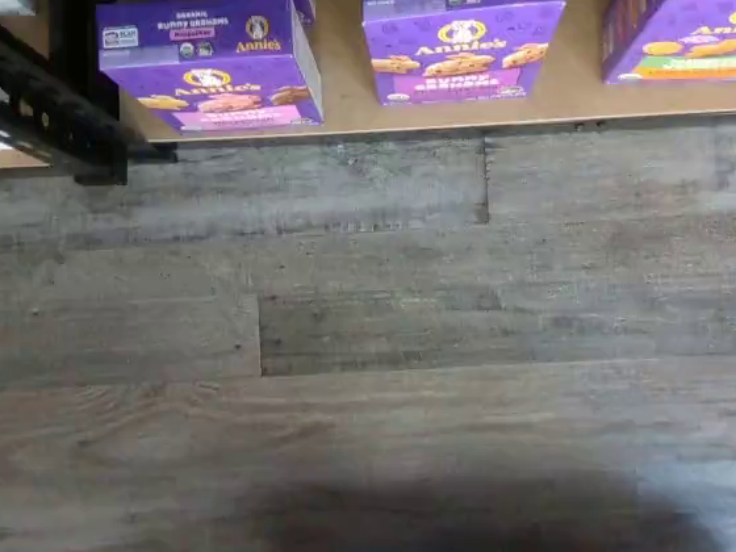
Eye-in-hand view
deeper object, the purple box seen at [209, 62] vs the bottom shelf seen at [348, 99] - The bottom shelf
the surface at [249, 0] camera range - 55.8 cm
distance between the bottom shelf seen at [348, 99] and the purple box seen at [209, 62] - 21.9 cm
